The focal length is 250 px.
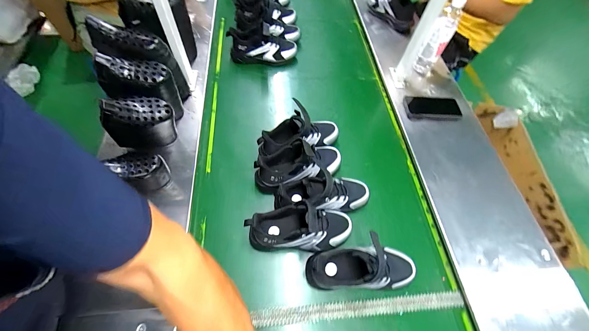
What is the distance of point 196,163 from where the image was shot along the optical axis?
64.7 centimetres

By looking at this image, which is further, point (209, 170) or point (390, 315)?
point (209, 170)

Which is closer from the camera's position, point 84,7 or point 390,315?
point 390,315

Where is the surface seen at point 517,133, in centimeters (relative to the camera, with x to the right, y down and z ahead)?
(92.1, -13.2, 104.3)

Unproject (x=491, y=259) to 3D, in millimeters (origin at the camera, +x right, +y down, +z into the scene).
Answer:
(429, 206, 549)

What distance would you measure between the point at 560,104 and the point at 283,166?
2.380 m

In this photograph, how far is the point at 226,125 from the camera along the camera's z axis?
2.527ft

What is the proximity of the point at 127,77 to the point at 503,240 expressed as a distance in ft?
2.957

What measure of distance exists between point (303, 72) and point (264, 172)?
1.451 feet

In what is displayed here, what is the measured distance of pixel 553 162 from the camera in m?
1.700

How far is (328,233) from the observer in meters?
0.546

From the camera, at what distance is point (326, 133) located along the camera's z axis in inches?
26.57

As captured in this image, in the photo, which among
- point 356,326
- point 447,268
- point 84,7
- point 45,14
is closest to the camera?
point 356,326

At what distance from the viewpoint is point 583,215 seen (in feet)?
5.375

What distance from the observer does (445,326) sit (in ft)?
1.644

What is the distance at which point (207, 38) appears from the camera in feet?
2.936

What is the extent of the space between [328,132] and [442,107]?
0.363 m

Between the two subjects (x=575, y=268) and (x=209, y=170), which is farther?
(x=575, y=268)

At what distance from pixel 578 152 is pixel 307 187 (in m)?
2.131

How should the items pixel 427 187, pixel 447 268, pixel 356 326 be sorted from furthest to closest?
pixel 427 187 > pixel 447 268 > pixel 356 326

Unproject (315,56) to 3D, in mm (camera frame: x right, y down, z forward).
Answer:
(72, -382, 882)

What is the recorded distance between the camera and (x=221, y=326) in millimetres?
270

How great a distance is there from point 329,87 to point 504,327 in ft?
2.393
